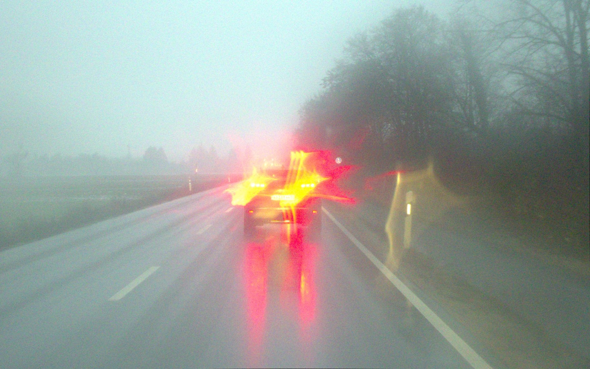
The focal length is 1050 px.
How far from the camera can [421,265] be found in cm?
1743

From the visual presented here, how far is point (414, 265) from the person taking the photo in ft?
58.3

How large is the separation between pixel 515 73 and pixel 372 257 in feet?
72.9

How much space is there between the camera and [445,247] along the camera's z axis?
63.8ft

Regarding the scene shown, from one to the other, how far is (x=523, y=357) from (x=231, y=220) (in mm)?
14099

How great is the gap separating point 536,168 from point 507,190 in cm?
104

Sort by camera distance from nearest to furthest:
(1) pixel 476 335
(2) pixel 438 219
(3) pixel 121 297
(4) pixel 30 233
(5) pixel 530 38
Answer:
1. (1) pixel 476 335
2. (3) pixel 121 297
3. (2) pixel 438 219
4. (4) pixel 30 233
5. (5) pixel 530 38

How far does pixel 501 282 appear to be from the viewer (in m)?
15.7

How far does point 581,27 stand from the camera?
39.4 m

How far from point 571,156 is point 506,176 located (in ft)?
21.7

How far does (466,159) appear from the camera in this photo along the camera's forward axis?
129 feet

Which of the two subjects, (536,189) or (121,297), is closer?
(121,297)

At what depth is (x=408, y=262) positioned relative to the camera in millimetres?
18090

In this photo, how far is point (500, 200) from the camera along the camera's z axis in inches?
1207

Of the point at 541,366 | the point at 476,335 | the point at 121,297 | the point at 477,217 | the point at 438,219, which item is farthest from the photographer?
the point at 477,217

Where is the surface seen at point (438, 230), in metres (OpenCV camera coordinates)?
(2.72, 0.92, 19.60)

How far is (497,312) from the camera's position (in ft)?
40.1

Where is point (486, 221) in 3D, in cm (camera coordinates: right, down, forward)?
(564, 119, 3068)

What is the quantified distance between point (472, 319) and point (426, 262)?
6811 mm

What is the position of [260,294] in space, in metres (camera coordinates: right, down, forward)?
(-0.71, 2.42, 22.67)

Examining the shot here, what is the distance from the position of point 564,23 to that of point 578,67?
1651 cm

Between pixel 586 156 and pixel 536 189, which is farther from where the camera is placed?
pixel 536 189
